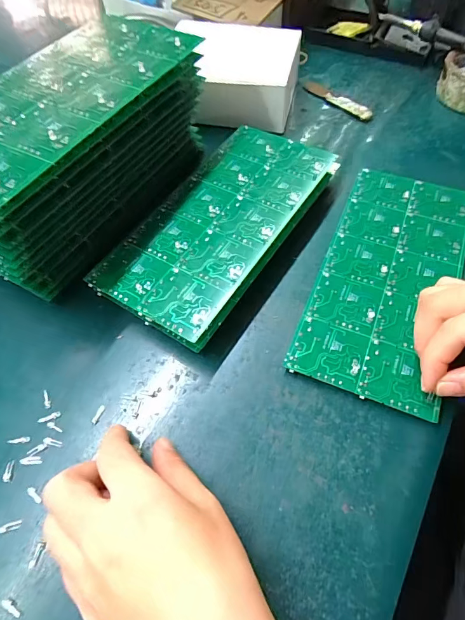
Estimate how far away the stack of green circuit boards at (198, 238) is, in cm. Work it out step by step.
Edges: (285, 137), (145, 322)
Physical span ≈ 20.3 cm
Apparent span = √((285 - 145)² + (322 - 137)²) = 232 px
Focal length ≈ 380 px
Depth = focal length · physical span / apparent span = 380 · 20.3 / 232 = 33.2 cm
